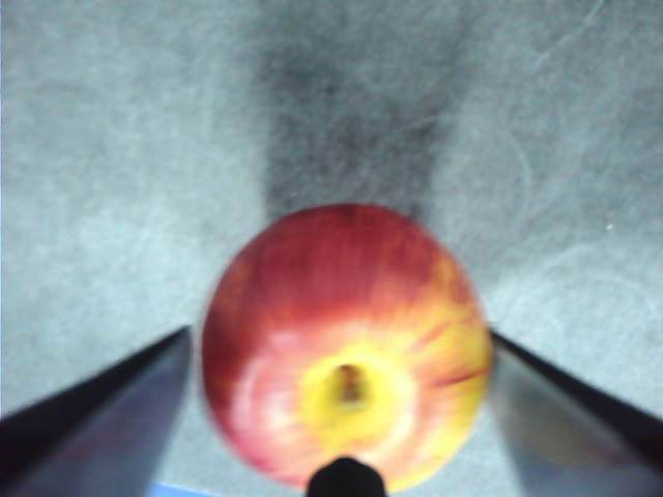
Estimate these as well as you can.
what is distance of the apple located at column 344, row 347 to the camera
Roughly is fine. 10 cm from the camera.
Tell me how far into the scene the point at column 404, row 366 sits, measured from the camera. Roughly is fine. Roughly 10 cm.
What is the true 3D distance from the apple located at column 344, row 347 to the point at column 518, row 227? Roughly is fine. Looks like 8 cm.
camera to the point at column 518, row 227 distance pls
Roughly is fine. Roughly 15 cm from the viewpoint.
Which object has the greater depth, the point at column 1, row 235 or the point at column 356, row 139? Probably the point at column 1, row 235.
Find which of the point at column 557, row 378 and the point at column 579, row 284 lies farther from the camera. The point at column 579, row 284.
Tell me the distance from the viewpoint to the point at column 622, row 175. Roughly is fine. 14 cm, roughly.
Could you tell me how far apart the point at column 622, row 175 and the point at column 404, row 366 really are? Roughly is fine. Approximately 9 cm.
